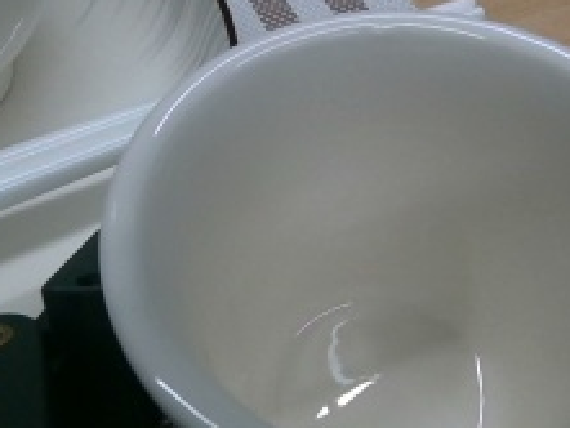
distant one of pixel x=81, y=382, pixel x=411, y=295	pixel x=411, y=295
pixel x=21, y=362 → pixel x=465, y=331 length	3.0in
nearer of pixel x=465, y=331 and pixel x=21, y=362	pixel x=21, y=362
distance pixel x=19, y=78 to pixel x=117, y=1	1.4in
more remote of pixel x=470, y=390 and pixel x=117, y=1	pixel x=117, y=1
